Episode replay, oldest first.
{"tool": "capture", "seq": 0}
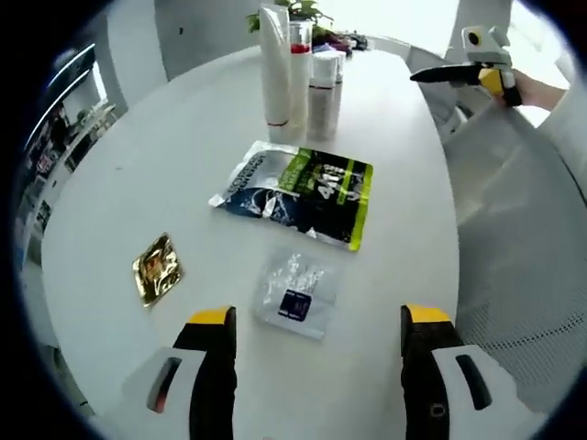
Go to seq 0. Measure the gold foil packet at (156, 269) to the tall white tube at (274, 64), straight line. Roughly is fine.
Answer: About 10 inches.
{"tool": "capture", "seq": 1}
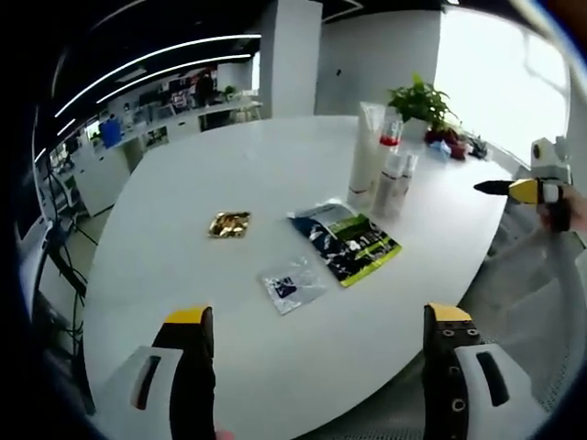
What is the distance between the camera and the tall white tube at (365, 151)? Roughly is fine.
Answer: About 11 inches.
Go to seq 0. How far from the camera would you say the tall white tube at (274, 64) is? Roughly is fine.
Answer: About 6 inches.
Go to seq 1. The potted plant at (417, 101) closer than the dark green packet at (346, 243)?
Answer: No.
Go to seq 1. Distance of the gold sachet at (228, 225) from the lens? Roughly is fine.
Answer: About 12 inches.
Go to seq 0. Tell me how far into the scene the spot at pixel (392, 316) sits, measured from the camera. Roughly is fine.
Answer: About 6 inches.
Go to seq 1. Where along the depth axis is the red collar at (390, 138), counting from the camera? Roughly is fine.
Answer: About 11 inches.
